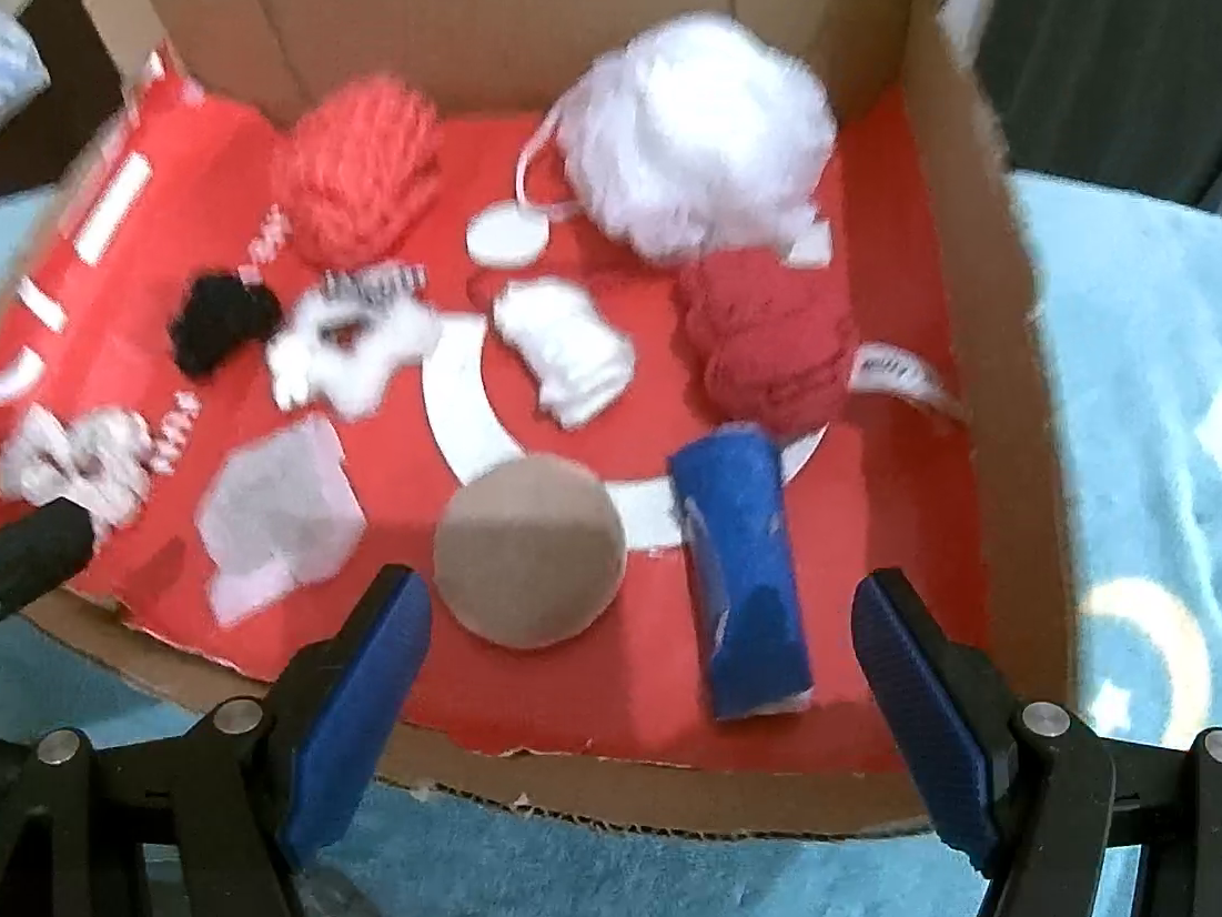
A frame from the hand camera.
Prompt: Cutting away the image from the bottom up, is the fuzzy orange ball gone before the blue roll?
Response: No.

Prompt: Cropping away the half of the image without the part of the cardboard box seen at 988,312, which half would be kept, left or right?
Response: Right.

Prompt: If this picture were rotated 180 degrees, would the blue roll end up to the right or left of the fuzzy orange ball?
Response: Left.

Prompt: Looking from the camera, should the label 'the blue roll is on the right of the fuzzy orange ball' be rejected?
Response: No.

